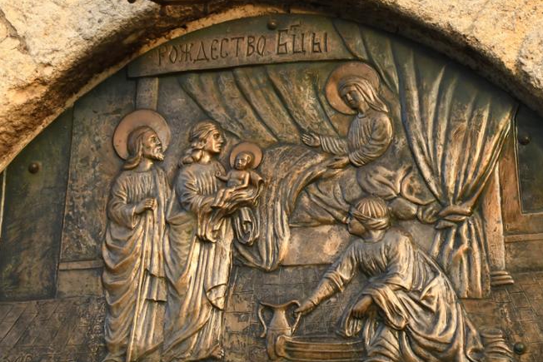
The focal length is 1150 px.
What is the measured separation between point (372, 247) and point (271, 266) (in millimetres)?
305

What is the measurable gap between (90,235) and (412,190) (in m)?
0.99

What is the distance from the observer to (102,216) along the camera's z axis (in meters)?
3.55

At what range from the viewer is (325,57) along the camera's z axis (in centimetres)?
353

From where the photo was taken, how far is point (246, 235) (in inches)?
134

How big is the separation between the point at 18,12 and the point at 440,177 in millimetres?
1410

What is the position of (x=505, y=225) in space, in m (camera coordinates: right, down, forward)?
(0.66, 0.12, 3.24)

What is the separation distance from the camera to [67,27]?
3569 millimetres

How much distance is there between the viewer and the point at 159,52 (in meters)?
3.68

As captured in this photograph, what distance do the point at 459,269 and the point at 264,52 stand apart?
0.92 meters

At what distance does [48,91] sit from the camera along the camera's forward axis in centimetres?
362

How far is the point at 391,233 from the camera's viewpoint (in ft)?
10.8

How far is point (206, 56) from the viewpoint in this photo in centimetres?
364

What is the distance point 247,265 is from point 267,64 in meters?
0.64

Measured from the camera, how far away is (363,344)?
321 cm

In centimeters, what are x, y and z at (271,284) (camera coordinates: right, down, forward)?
(0, 30, 335)

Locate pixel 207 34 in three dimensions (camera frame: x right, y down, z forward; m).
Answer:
(-0.20, -0.47, 3.67)

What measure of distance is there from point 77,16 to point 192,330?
3.40 feet
